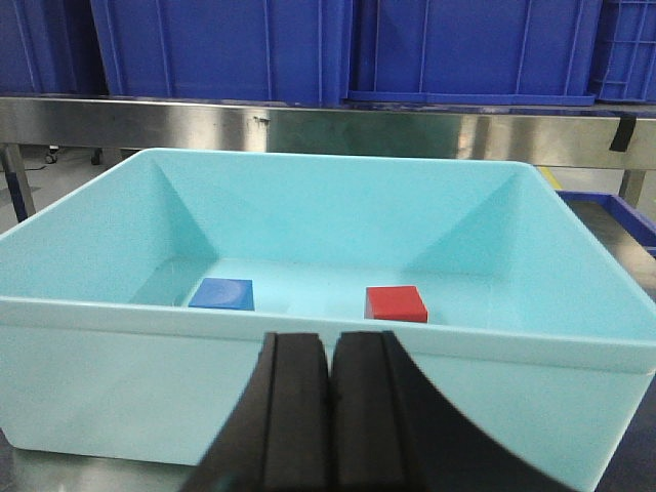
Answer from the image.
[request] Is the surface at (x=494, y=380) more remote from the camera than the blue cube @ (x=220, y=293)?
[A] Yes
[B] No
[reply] [B]
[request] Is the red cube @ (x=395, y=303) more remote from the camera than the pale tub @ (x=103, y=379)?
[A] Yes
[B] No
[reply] [A]
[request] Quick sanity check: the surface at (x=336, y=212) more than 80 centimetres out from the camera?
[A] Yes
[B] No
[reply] [B]
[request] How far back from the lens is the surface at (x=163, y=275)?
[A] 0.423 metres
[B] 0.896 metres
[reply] [A]
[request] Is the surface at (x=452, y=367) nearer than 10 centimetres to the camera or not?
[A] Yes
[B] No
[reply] [B]
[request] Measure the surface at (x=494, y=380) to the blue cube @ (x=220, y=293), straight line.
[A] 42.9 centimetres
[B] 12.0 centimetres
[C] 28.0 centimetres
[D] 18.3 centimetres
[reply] [D]
